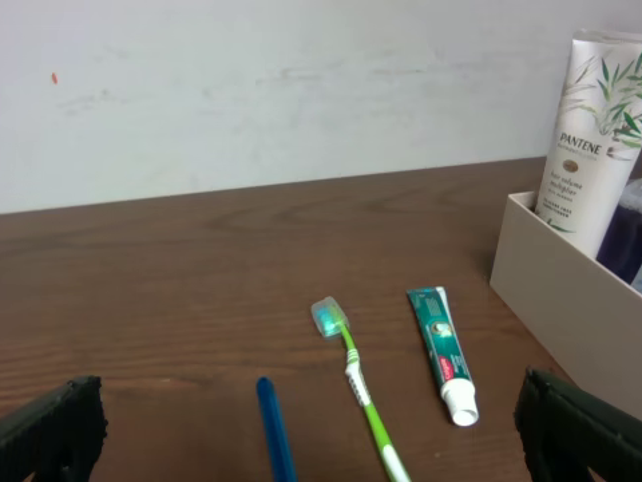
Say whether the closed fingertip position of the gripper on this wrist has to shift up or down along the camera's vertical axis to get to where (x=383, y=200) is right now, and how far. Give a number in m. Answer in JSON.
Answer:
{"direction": "up", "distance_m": 0.087}

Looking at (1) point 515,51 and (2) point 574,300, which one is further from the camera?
(1) point 515,51

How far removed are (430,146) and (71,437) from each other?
24.65 inches

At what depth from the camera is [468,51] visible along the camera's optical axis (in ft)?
1.917

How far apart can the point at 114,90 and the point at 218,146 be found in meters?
0.146

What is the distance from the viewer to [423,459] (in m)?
0.264

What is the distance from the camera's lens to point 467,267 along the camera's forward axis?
436mm

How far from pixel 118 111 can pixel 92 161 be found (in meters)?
0.080

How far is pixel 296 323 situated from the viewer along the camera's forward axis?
1.224 ft

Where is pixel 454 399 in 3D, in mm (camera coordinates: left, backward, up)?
(-85, -283, -102)

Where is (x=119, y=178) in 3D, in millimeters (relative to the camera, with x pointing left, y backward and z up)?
(280, -591, 87)

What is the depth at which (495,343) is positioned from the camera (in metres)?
0.347

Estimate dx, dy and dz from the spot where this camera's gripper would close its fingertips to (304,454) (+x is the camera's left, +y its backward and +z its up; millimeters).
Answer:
(6, -174, -99)

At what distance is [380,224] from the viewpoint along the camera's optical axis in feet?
1.700

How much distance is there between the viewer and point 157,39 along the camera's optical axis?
514 mm

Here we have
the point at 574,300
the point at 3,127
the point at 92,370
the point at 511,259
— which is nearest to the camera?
the point at 574,300

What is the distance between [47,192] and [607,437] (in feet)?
2.207

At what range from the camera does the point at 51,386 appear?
12.55 inches

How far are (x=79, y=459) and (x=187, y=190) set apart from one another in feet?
1.847

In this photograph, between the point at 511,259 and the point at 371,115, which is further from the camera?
the point at 371,115

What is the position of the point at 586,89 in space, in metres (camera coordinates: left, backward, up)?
(-0.170, -0.285, 0.098)

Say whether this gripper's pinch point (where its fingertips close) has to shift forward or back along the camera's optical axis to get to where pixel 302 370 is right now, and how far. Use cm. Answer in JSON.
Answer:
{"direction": "forward", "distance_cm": 23.3}

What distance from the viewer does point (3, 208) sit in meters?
0.582

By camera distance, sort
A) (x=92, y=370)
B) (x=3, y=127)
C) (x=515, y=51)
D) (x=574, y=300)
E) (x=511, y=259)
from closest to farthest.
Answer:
1. (x=574, y=300)
2. (x=92, y=370)
3. (x=511, y=259)
4. (x=3, y=127)
5. (x=515, y=51)

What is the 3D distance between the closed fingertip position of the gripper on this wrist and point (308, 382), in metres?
0.234

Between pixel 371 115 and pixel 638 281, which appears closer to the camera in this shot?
pixel 638 281

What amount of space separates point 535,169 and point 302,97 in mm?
354
